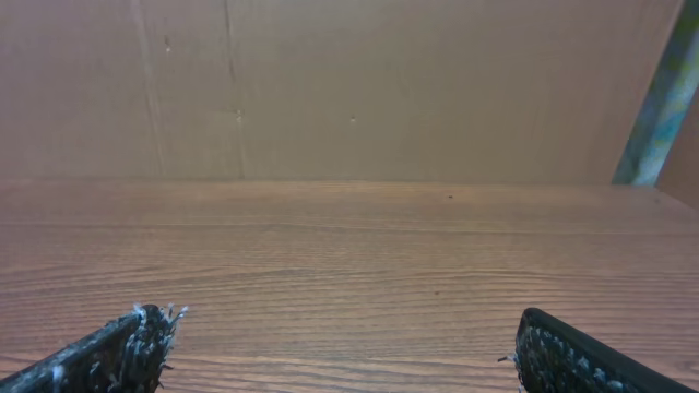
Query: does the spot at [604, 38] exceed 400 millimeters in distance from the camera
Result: Yes.
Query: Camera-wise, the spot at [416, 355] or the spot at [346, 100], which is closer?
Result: The spot at [416, 355].
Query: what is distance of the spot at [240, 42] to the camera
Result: Approx. 551 millimeters.
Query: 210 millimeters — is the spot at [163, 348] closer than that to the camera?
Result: Yes.
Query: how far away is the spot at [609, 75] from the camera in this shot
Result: Approx. 567 millimeters.
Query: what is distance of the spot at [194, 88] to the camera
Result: Approx. 580 millimeters.
